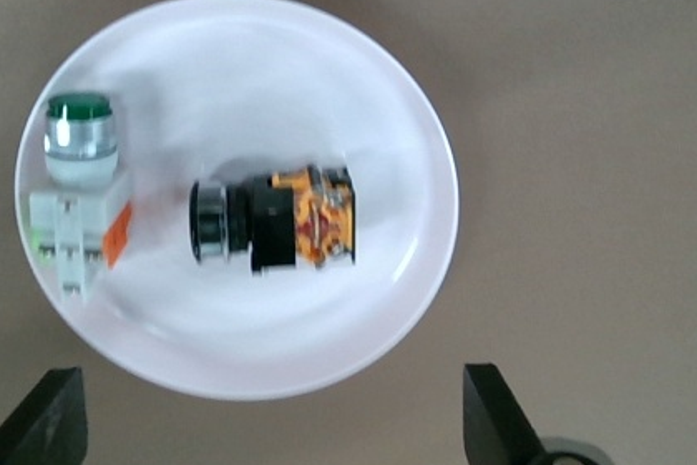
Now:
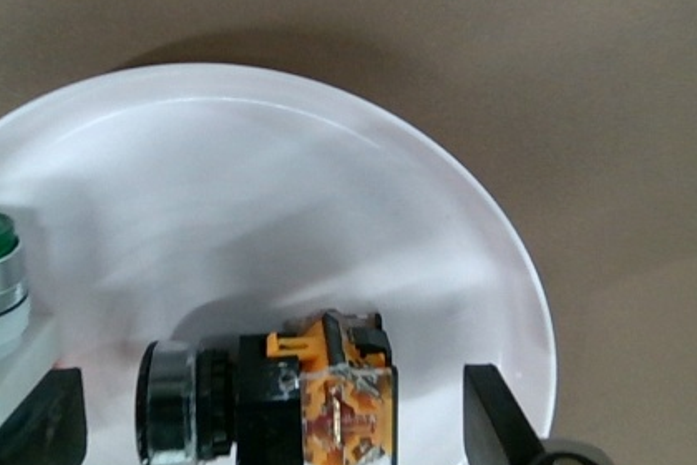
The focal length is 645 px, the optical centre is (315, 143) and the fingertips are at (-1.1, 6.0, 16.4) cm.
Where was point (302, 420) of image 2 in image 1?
[295, 225]
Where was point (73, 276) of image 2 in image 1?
[143, 139]
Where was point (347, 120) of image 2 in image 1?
[329, 35]
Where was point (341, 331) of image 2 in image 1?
[320, 173]
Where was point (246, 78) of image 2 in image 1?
[260, 5]
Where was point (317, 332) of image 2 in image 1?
[304, 173]
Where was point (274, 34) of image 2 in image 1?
out of view
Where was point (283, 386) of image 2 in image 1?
[283, 205]
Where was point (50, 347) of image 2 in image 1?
[128, 187]
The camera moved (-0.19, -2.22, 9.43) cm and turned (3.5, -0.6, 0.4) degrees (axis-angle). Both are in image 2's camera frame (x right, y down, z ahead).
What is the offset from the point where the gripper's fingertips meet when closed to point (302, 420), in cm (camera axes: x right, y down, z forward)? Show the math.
In image 1: (295, 225)
Lens distortion: small
Without the rotation = (295, 225) rotated by (-3.5, 0.6, -0.4) degrees = (302, 265)
Parallax in y = 265 - 420 = -155 px
Pixels from centre = 265 - 143 = 122 px
Depth = (focal length * move down - pixels from centre * move ahead) / parallax = (645 * (-2.22) - 122 * 9.43) / (-155) = (-1431.9 - 1150.46) / (-155) = -2582.36 / (-155) = 16.7 cm
Right of the camera = (x - centre x) * depth / focal length = (302 - 315) * 16.7 / 645 = -0.3 cm
Down from the camera = (y - centre y) * depth / focal length = (420 - 143) * 16.7 / 645 = 7.2 cm
From the fingertips = (right, down, depth) - fingertips = (-0.3, 7.2, 16.7) - (-1.1, 6.0, 16.4) = (0.8, 1.2, 0.3) cm
Between the fingers? maybe
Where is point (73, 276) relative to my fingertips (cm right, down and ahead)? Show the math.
In image 1: (143, 139)
Lens distortion: small
Without the rotation = (143, 139) rotated by (-3.5, 0.6, -0.4) degrees = (150, 180)
Parallax in y = 180 - 276 = -96 px
Pixels from centre = 180 - 143 = 37 px
Depth = (focal length * move down - pixels from centre * move ahead) / parallax = (645 * (-2.22) - 37 * 9.43) / (-96) = (-1431.9 - 348.91) / (-96) = -1780.81 / (-96) = 18.6 cm
Right of the camera = (x - centre x) * depth / focal length = (73 - 315) * 18.6 / 645 = -7.0 cm
Down from the camera = (y - centre y) * depth / focal length = (276 - 143) * 18.6 / 645 = 3.8 cm
From the fingertips = (right, down, depth) - fingertips = (-7.0, 3.8, 18.6) - (-1.1, 6.0, 16.4) = (-5.9, -2.2, 2.2) cm
Between the fingers? no
